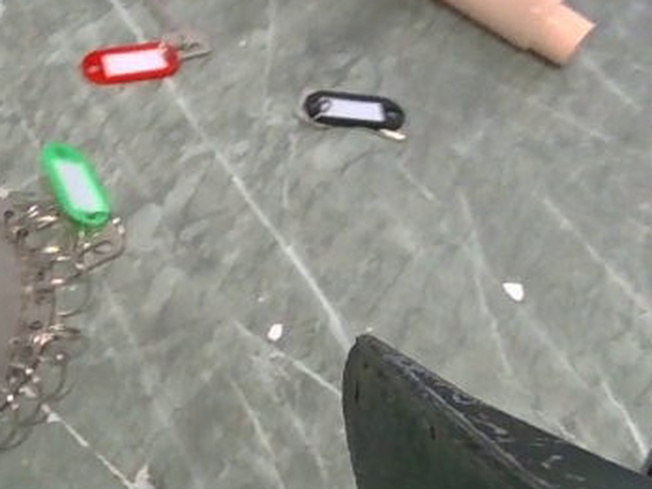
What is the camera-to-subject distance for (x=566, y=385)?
0.34m

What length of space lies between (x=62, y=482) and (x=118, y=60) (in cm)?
21.3

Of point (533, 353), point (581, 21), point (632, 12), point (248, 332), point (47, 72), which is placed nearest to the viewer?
point (248, 332)

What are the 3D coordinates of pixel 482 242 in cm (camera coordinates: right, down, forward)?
(6.6, -0.1, 37.6)

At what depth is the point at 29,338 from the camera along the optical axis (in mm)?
292

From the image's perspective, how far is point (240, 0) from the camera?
0.44 m

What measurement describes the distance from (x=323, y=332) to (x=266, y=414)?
4.4cm

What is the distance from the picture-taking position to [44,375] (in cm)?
28.6

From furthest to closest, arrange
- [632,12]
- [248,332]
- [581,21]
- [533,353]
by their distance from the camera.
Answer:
[632,12] → [581,21] → [533,353] → [248,332]

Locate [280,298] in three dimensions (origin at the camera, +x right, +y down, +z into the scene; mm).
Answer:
(-20, 22, 333)

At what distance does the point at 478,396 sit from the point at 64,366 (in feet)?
0.52

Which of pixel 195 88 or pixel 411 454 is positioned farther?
pixel 195 88

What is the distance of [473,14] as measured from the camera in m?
0.46

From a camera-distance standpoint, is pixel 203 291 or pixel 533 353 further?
pixel 533 353

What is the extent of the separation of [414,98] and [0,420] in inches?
10.15

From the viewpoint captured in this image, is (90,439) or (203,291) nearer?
(90,439)

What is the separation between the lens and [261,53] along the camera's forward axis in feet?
1.38

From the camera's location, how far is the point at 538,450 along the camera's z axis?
3.85 inches

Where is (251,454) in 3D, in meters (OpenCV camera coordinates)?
(-0.027, 0.075, 0.290)

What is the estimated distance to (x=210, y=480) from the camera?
0.28 meters

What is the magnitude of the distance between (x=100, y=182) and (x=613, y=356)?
22.4 centimetres

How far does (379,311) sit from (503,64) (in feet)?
0.60

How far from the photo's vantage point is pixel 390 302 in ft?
1.13
